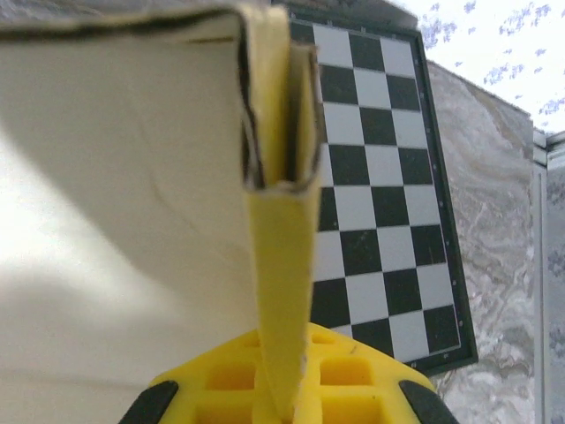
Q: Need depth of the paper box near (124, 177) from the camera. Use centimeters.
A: 19.8 cm
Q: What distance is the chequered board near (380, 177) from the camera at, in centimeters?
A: 32.7 cm
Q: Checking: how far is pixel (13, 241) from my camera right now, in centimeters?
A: 18.1 cm
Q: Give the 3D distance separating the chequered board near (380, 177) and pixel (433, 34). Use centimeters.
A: 21.5 cm
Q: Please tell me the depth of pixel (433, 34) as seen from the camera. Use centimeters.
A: 40.8 cm
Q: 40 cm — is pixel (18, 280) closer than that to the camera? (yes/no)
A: yes
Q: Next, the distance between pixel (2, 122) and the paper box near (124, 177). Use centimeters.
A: 6.6 cm
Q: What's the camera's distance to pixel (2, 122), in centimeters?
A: 18.2 cm
